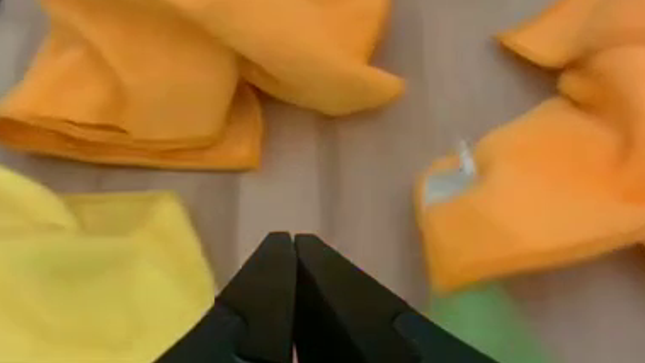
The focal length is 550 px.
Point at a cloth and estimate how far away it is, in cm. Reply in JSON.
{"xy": [210, 9], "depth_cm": 22.7}
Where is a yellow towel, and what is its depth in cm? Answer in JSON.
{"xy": [16, 275], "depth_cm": 19.5}
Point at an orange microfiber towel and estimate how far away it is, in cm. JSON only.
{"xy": [640, 161], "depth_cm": 19.5}
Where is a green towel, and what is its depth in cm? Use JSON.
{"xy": [473, 314], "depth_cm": 21.5}
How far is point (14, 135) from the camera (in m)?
0.28
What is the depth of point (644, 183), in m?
0.19
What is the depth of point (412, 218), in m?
0.24
